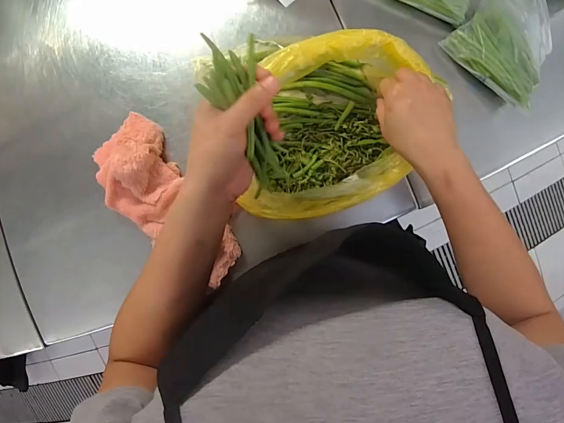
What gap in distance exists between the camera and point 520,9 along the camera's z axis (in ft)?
1.21

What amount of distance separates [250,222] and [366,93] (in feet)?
0.66

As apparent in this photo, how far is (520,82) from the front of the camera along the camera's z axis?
1.211ft

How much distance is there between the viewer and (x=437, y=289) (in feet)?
0.83

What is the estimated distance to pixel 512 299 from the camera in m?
0.30

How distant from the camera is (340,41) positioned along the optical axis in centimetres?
34.9

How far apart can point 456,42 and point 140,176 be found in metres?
0.41

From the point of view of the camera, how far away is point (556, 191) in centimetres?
133.3

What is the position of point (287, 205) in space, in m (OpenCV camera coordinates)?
(0.005, -0.006, 0.374)

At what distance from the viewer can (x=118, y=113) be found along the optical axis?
42.5 cm

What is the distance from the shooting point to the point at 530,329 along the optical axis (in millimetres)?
297

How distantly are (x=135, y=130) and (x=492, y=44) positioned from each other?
17.52 inches

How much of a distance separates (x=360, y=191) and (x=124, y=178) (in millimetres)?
254

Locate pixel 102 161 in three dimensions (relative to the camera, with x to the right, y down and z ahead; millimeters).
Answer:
(-223, -53, 420)

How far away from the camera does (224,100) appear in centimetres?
28.4

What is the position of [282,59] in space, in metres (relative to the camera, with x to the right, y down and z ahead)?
(-0.002, -0.149, 0.348)
